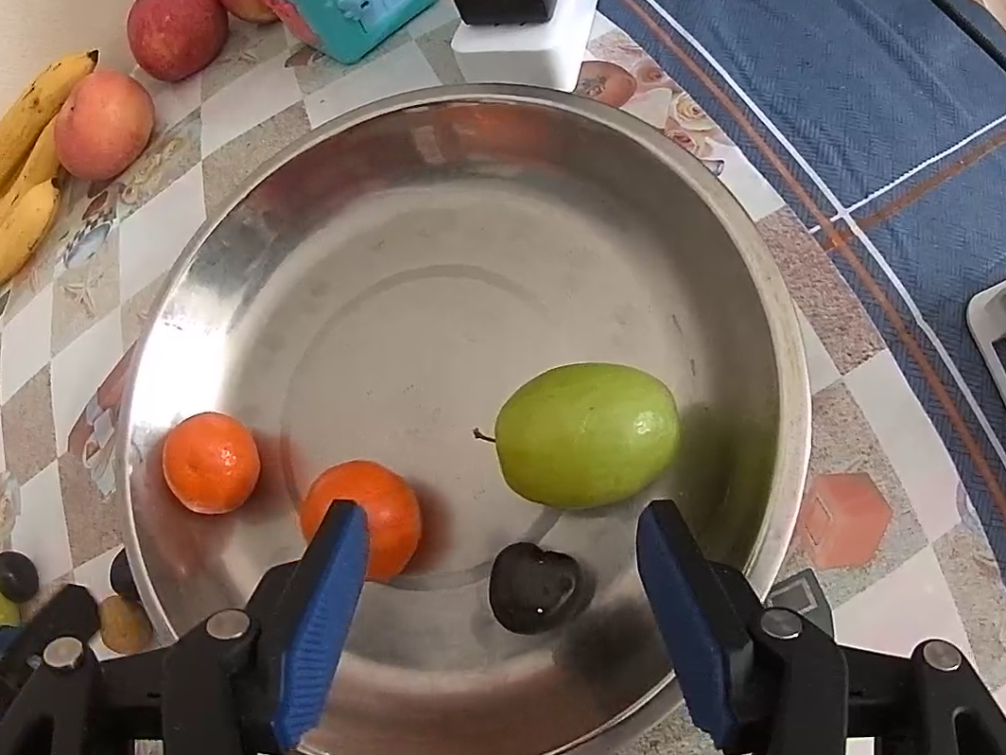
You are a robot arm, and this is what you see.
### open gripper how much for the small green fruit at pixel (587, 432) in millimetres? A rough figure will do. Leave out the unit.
48

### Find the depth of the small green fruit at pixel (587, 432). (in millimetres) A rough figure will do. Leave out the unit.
141

